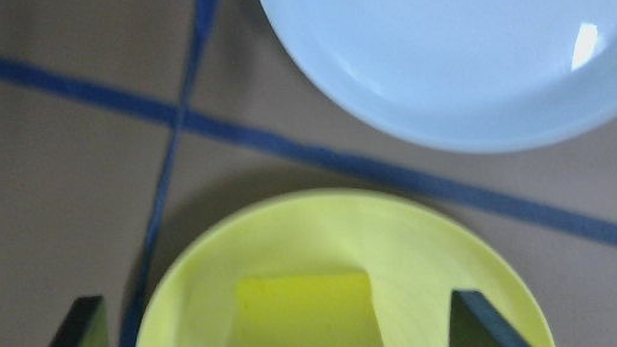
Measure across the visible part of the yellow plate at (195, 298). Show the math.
Real span ~ 17.3 cm
Edge pixels: (155, 290), (529, 290)
Apparent span = 529 - 155 = 374 px
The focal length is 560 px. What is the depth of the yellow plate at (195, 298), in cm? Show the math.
Depth = focal length * real span / apparent span = 560 * 17.3 / 374 = 25.9 cm
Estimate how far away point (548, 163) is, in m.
0.25
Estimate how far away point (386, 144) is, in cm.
26.0
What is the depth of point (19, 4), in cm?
26.1
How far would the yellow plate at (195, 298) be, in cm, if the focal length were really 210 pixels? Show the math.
Depth = focal length * real span / apparent span = 210 * 17.3 / 374 = 9.7 cm
